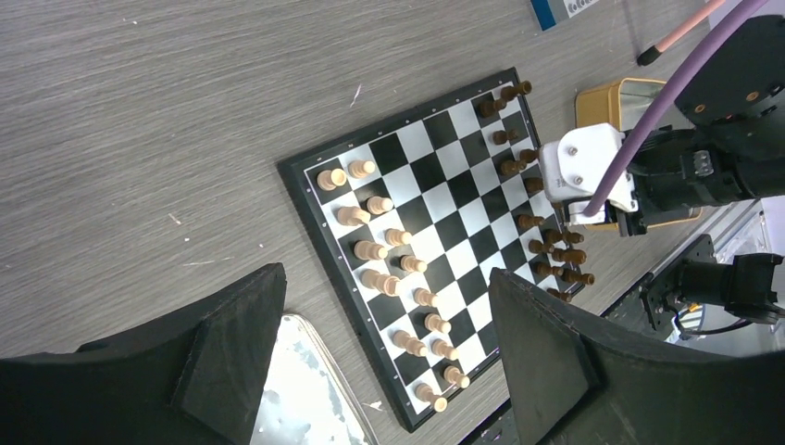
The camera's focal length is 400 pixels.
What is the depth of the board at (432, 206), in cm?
41.8
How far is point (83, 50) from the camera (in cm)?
27.5
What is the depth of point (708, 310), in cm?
66.5
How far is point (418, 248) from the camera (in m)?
0.38
